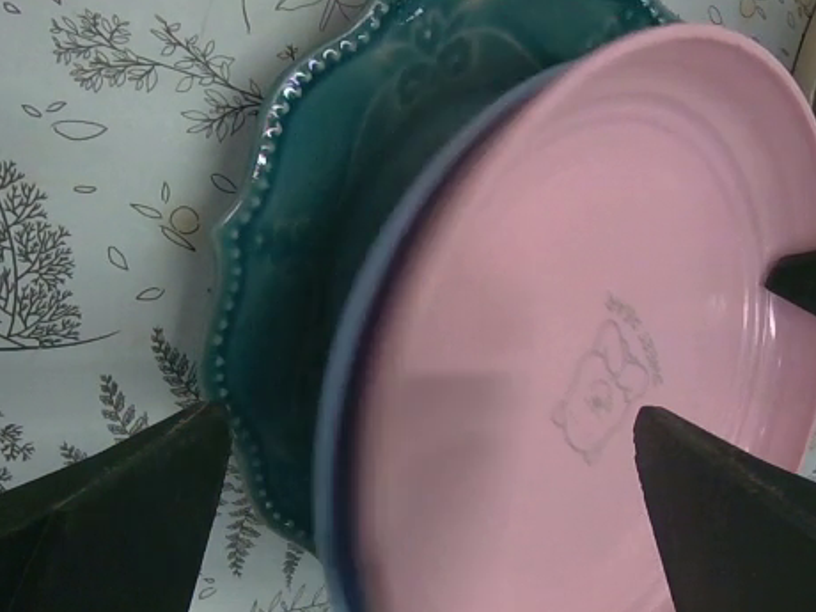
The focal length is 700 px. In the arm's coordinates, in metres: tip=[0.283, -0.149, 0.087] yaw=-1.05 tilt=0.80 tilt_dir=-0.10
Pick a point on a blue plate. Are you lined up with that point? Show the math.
Blue plate: pixel (334, 490)
Going straight down, the gripper lands at: (331, 360)
Error right in the image ~ -0.020 m
Error up in the image ~ -0.014 m
Image right, in the arm's axes = (cos(yaw), sin(yaw)) = (cos(-1.05), sin(-1.05)) = (0.498, -0.867)
Image up, in the arm's axes = (-sin(yaw), cos(yaw)) = (0.867, 0.498)
Move = error right * image right + error up * image up = -0.020 * (0.498, -0.867) + (-0.014) * (0.867, 0.498) = (-0.022, 0.010) m
Target = tip + move = (0.283, -0.149) + (-0.022, 0.010) = (0.261, -0.139) m
Distance to move = sqrt((-0.022)**2 + 0.010**2) = 0.024 m
Lined up (within 0.02 m)? 0.024 >= 0.02, so no
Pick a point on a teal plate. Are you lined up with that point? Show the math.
Teal plate: pixel (453, 31)
Going straight down, the gripper lands at: (331, 360)
Error right in the image ~ 0.034 m
Error up in the image ~ 0.088 m
Image right, in the arm's axes = (cos(yaw), sin(yaw)) = (cos(-1.05), sin(-1.05)) = (0.498, -0.867)
Image up, in the arm's axes = (-sin(yaw), cos(yaw)) = (0.867, 0.498)
Move = error right * image right + error up * image up = 0.034 * (0.498, -0.867) + 0.088 * (0.867, 0.498) = (0.093, 0.014) m
Target = tip + move = (0.283, -0.149) + (0.093, 0.014) = (0.376, -0.135) m
Distance to move = sqrt(0.093**2 + 0.014**2) = 0.094 m
Lined up (within 0.02 m)? 0.094 >= 0.02, so no
